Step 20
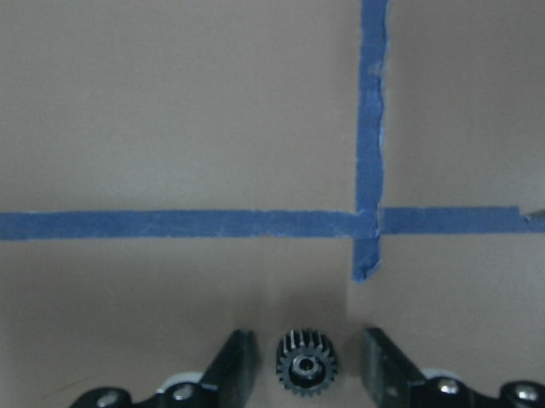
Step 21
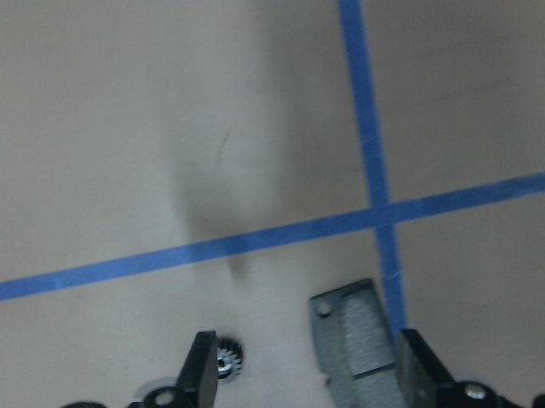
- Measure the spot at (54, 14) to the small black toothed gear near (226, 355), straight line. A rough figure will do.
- Close to 19 centimeters.
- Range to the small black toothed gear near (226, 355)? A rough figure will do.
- It's 21 centimeters away.
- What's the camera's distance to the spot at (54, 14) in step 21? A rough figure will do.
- The depth is 18 centimeters.
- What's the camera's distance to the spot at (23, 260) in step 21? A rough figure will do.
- About 21 centimeters.
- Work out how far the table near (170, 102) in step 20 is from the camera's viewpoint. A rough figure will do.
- The table near (170, 102) in step 20 sits about 13 centimeters away.
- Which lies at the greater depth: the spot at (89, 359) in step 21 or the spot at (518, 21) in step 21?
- The more distant is the spot at (89, 359) in step 21.
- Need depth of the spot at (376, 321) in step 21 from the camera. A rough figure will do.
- The depth is 20 centimeters.
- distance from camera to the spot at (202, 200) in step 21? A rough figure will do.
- Approximately 20 centimeters.
